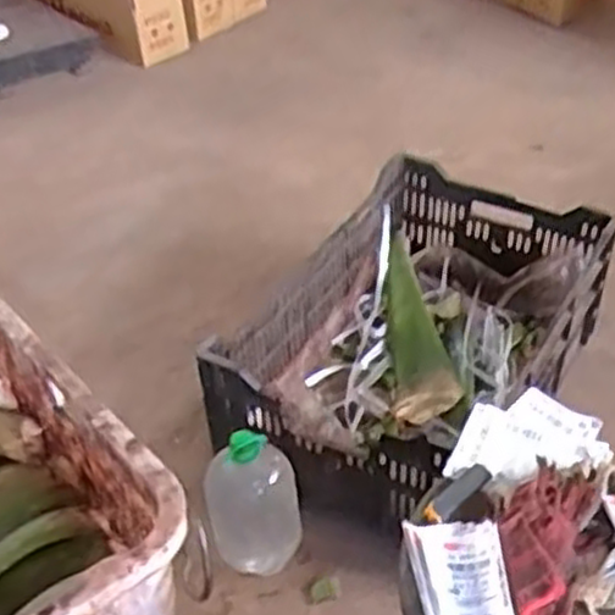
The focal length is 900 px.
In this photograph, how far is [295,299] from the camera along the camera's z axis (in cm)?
141.5

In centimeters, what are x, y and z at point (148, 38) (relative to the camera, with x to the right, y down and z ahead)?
(-41.0, -70.3, 261.8)

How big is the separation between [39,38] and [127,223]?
0.861 meters

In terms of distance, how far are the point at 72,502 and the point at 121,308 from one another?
0.793m

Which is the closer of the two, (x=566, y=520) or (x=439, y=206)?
(x=566, y=520)

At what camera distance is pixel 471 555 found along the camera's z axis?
0.797m

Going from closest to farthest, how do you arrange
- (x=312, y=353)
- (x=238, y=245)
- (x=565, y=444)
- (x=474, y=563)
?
(x=474, y=563)
(x=565, y=444)
(x=312, y=353)
(x=238, y=245)

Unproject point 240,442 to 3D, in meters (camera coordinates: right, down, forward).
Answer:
(-0.079, 0.163, 1.096)

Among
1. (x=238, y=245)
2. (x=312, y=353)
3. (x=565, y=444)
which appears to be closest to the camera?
(x=565, y=444)

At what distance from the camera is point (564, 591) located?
2.415 feet

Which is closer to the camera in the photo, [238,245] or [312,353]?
[312,353]

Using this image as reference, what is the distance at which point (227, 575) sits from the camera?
3.955ft

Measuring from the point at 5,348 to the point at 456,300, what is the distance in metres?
0.758

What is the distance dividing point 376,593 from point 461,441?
1.205ft

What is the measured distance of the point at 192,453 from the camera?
1394mm

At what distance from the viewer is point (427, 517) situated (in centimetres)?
83.7

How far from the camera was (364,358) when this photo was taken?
1497mm

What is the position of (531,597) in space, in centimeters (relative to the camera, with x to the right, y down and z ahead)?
(19.0, 24.7, 73.3)

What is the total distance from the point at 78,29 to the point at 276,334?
1.582 metres

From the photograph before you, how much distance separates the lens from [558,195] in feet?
6.715

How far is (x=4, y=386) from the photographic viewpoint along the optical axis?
1123mm

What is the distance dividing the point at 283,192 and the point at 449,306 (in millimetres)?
645

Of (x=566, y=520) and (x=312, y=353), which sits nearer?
(x=566, y=520)
